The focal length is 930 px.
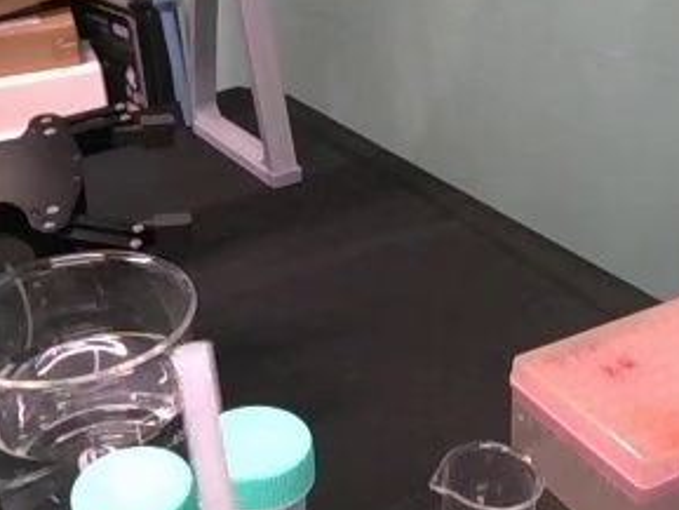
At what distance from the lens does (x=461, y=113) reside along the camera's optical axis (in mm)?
1156

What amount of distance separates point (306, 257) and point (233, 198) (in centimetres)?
11.2

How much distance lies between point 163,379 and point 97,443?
0.03 meters

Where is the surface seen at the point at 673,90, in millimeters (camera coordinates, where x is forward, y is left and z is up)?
(865, -302, 150)

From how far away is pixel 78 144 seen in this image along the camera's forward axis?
1.643 ft

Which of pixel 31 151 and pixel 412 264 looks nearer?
pixel 31 151

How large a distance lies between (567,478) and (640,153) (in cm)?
58.3

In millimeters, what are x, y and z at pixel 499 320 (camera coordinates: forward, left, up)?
(549, -92, -38)

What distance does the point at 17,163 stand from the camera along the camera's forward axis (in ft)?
1.50

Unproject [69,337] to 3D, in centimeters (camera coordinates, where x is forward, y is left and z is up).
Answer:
(38.7, 11.5, -3.5)

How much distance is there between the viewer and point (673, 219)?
0.91 meters

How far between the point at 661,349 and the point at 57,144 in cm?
30.9

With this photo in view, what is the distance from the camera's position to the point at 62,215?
1.445 ft

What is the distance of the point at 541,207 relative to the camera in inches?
42.33

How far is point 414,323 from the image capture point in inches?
21.61

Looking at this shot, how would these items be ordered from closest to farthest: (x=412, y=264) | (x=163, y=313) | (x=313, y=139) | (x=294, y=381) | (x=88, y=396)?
(x=88, y=396) < (x=163, y=313) < (x=294, y=381) < (x=412, y=264) < (x=313, y=139)

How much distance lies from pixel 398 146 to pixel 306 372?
2.734 ft

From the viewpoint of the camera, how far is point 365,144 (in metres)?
0.79

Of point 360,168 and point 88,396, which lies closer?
point 88,396

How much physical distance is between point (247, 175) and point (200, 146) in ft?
0.26

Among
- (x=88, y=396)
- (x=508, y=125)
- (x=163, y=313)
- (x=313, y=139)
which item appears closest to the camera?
(x=88, y=396)

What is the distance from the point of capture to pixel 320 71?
4.710 feet

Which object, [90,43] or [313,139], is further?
[90,43]
